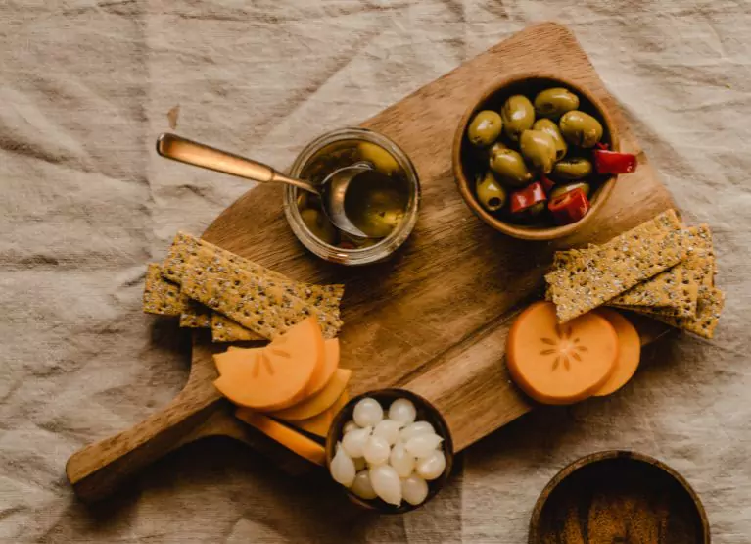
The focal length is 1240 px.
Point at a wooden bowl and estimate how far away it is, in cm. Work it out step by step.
Location: (474, 161)
Edges: (495, 227), (556, 76)
Apparent size = sqrt((556 - 495)^2 + (227 - 76)^2) = 163 px
True size ≈ 9.0 cm
Distance from the camera = focal length * true size / apparent size = 1240 * 9.0 / 163 = 68.5 cm
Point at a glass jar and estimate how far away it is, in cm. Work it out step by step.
Location: (358, 252)
Edges: (346, 128), (358, 264)
Apparent size = sqrt((358 - 346)^2 + (264 - 128)^2) = 137 px
True size ≈ 7.7 cm
Distance from the camera = focal length * true size / apparent size = 1240 * 7.7 / 137 = 69.7 cm
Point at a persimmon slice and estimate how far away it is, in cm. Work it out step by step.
Location: (274, 370)
Edges: (227, 397), (322, 340)
Apparent size = sqrt((322 - 227)^2 + (397 - 340)^2) = 111 px
True size ≈ 6.2 cm
Distance from the camera = focal length * true size / apparent size = 1240 * 6.2 / 111 = 69.3 cm
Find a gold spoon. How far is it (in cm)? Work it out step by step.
Location: (333, 191)
Edges: (157, 142), (401, 213)
Apparent size = sqrt((401 - 157)^2 + (213 - 142)^2) = 254 px
True size ≈ 14.8 cm
Distance from the camera = focal length * true size / apparent size = 1240 * 14.8 / 254 = 72.3 cm
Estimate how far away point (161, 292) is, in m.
0.722
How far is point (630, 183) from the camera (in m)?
0.728
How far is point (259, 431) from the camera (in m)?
0.719
